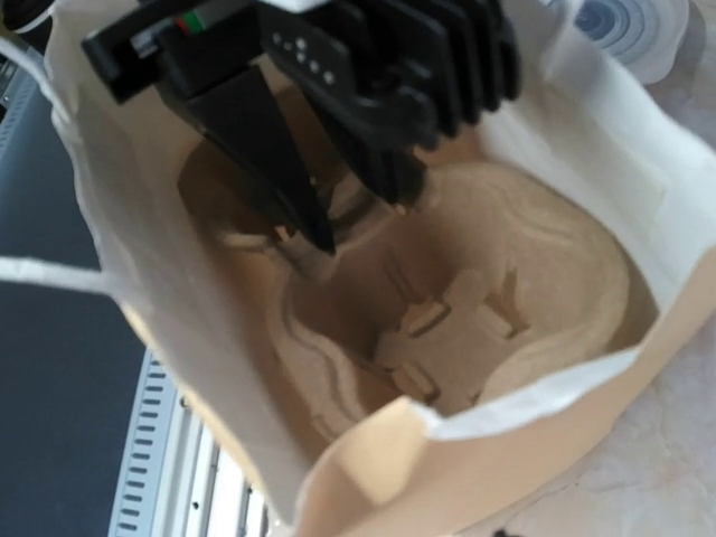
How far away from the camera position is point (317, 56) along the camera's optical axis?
0.094m

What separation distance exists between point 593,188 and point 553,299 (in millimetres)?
38

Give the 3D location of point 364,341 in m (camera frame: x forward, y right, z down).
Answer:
(0.212, 0.004, 0.027)

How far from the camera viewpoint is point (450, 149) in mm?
220

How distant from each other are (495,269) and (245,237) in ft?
0.309

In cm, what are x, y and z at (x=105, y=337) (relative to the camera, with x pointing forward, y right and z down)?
(48.0, -21.9, 6.1)

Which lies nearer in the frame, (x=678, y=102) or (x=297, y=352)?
(x=297, y=352)

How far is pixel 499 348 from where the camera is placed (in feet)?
0.641

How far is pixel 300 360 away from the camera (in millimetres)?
171

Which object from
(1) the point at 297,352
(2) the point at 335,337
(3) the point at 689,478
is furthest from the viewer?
(3) the point at 689,478

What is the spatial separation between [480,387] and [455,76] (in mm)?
124

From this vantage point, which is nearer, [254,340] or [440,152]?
[254,340]

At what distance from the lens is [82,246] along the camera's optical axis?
0.542 meters

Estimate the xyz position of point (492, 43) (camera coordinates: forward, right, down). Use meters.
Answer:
(0.091, 0.024, -0.038)

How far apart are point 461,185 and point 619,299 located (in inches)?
3.00

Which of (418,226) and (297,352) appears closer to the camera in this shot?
(297,352)

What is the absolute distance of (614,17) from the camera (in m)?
0.460

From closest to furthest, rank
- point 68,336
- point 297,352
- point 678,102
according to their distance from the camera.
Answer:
1. point 297,352
2. point 678,102
3. point 68,336

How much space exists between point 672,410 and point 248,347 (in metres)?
0.274

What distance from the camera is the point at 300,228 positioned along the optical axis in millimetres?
204

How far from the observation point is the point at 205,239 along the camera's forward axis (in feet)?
0.719

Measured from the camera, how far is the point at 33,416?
466 millimetres

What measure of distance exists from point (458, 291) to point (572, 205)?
5.9 centimetres
